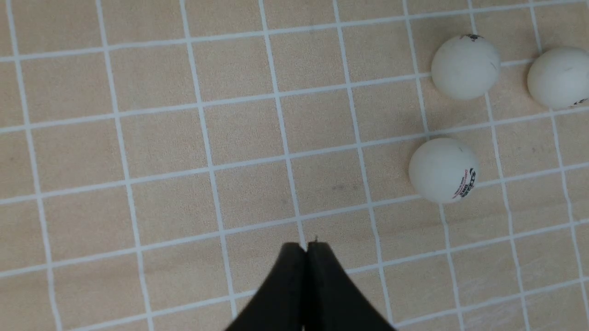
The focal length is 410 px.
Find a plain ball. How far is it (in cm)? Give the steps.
Location: (559, 70)
Opposite edges: (558, 48), (558, 108)
Size in pixels = 108 - 48 = 60 px
True size ≈ 3.8 cm
Depth = focal length · true size / size in pixels = 410 · 3.8 / 60 = 26.0 cm
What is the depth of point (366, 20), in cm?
27.2
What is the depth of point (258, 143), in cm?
25.6
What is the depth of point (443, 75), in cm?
25.4
